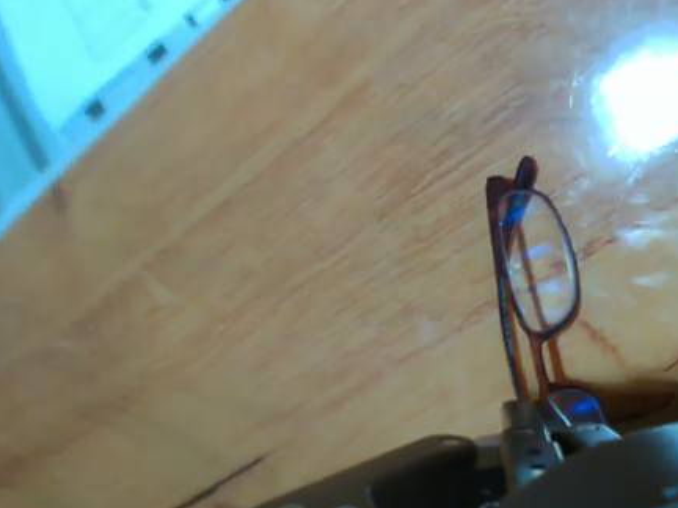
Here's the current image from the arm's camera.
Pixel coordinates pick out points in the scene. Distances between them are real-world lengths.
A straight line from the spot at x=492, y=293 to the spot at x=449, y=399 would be 4.5 centimeters long.
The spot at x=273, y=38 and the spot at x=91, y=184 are 11.9 centimeters apart.
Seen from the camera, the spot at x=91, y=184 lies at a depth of 35.0 centimeters.
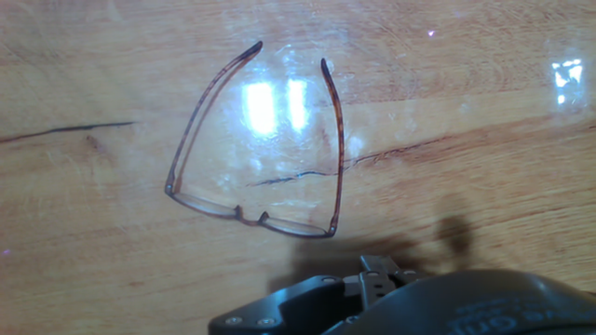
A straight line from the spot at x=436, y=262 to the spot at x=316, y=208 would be 10.7 centimeters long.
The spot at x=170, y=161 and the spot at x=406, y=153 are 19.0 centimeters apart.
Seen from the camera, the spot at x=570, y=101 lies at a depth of 34.3 centimeters.
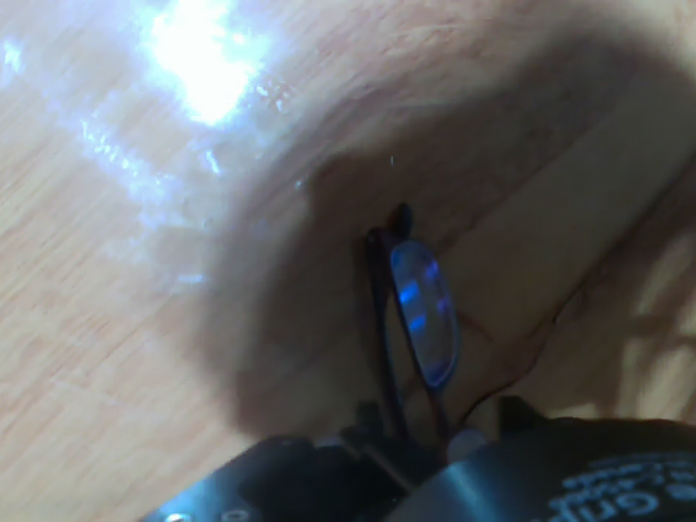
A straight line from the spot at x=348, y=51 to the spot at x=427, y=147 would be 4.1 centimeters long.
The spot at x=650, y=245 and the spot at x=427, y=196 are 8.4 centimeters apart.
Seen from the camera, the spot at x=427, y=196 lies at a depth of 22.5 centimeters.
